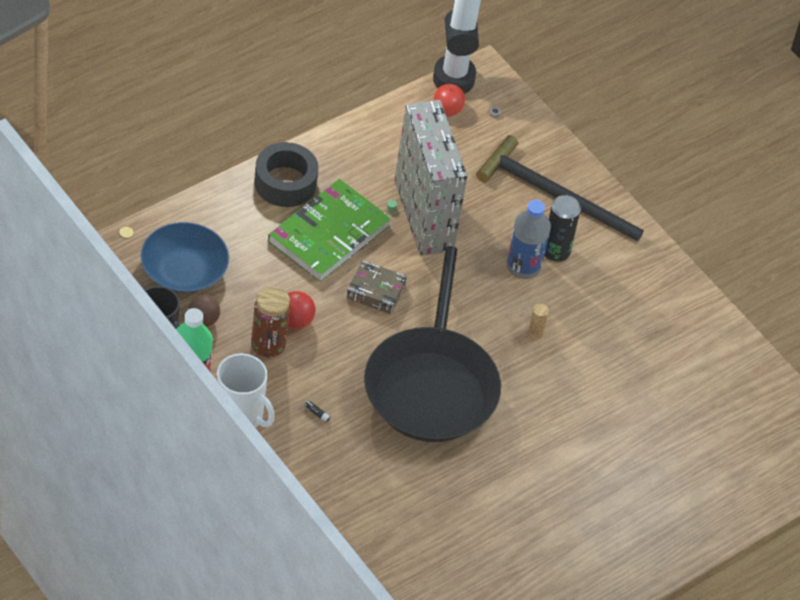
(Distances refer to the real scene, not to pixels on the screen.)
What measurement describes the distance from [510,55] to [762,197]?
2.230ft

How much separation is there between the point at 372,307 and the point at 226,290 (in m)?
0.262

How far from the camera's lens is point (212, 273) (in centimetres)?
523.4

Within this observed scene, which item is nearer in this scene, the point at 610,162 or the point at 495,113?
the point at 495,113

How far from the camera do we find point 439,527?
4.962m

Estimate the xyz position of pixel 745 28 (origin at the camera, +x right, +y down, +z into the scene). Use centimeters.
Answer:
(81.5, -64.0, 692.9)

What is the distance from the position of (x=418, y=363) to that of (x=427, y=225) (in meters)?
0.260

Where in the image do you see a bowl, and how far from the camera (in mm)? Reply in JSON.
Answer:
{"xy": [184, 256], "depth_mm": 5259}

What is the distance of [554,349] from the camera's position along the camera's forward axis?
205.45 inches

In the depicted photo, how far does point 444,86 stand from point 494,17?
139.4 centimetres

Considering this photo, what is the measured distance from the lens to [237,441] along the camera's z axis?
4.586m

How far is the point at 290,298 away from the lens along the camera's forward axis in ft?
16.903

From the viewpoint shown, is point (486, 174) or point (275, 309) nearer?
point (275, 309)

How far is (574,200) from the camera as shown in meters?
5.259

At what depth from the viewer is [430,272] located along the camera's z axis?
5.297 metres

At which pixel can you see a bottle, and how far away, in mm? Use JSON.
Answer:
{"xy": [528, 242], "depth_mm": 5228}

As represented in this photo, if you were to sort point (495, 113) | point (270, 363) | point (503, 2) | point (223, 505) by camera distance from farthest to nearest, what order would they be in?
point (503, 2)
point (495, 113)
point (270, 363)
point (223, 505)

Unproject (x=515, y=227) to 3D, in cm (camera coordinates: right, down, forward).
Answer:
(20.6, -12.9, 523.0)

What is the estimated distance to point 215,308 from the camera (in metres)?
5.139
